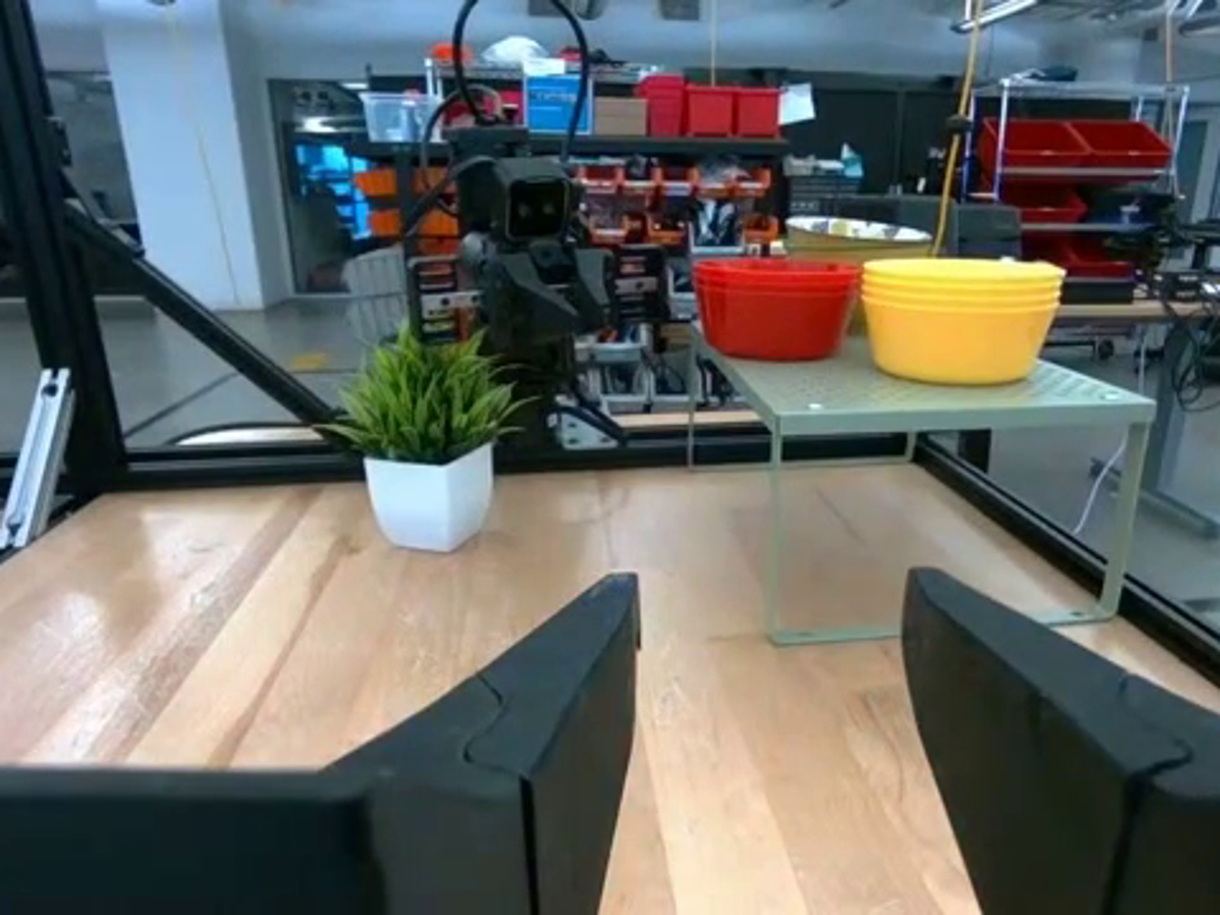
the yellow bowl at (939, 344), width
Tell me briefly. The width across the yellow bowl at (939, 344) works out to 4.2 cm.
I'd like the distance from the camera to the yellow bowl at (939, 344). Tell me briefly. The camera is separated from the yellow bowl at (939, 344) by 47.8 cm.
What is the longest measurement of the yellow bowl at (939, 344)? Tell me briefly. From one end to the other, the yellow bowl at (939, 344) is roughly 9.8 cm.
